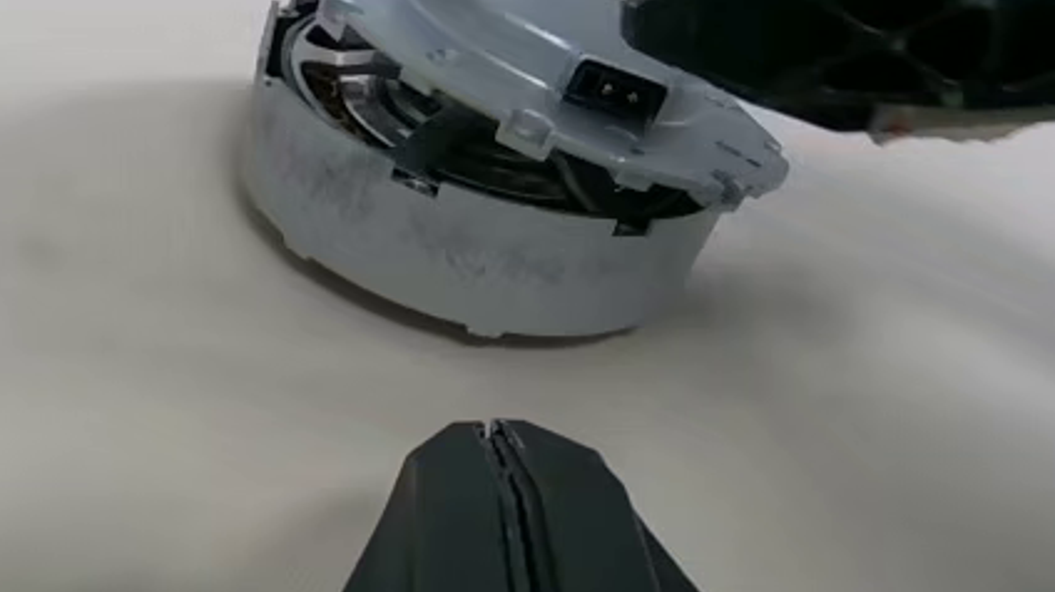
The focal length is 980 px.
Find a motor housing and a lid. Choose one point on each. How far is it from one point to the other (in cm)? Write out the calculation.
Motor housing: pixel (431, 222), depth ~ 15.6 cm
Lid: pixel (571, 36), depth ~ 15.4 cm
Offset in the image plane ~ 3.7 cm
Depth offset = 15.6 - 15.4 = 0.2 cm
Total distance = sqrt(offset in the image plane**2 + depth offset**2) = sqrt(3.7**2 + 0.2**2) = 3.7 cm
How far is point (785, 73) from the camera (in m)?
0.117
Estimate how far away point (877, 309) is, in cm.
21.3
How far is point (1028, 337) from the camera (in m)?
0.222
